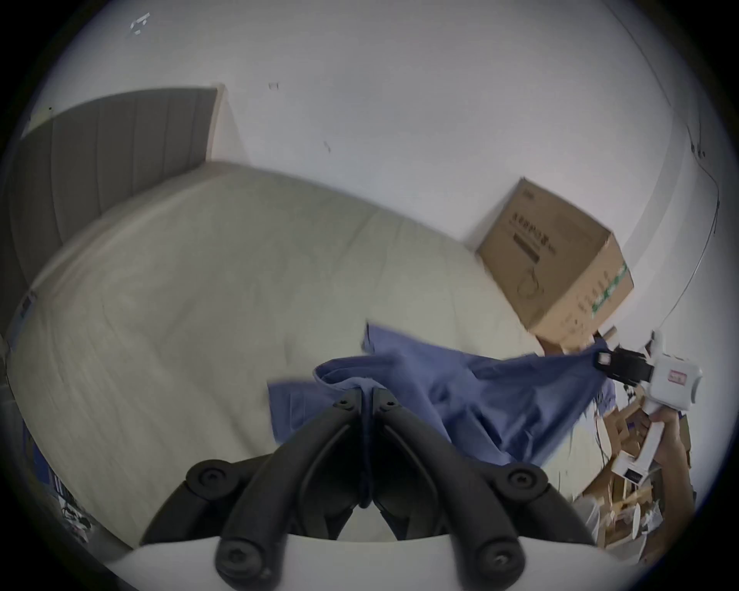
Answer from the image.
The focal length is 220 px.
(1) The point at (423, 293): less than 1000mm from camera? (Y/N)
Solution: Y.
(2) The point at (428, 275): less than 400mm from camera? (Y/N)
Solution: N.
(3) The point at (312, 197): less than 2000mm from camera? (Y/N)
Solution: Y.
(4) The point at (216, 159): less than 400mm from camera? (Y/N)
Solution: N.
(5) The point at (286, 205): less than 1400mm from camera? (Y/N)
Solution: Y.
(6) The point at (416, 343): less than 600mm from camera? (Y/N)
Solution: Y.
